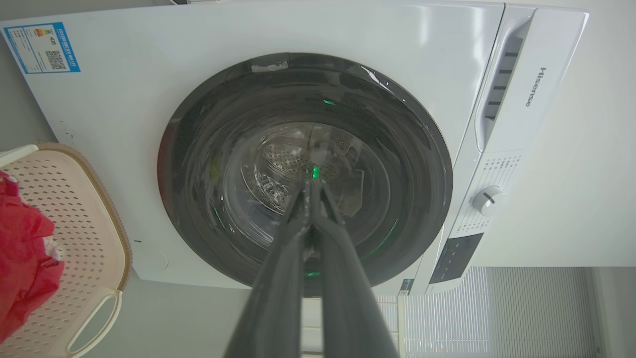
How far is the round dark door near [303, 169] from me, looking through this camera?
Depth: 47.6cm.
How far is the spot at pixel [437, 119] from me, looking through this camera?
Depth: 36.5cm.
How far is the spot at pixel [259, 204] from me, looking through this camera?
Depth: 51.1cm.
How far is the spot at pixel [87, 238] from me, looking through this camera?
Depth: 43.9cm.
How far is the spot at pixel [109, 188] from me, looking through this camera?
Depth: 47.8cm.
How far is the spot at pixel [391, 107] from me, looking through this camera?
Depth: 33.4cm.
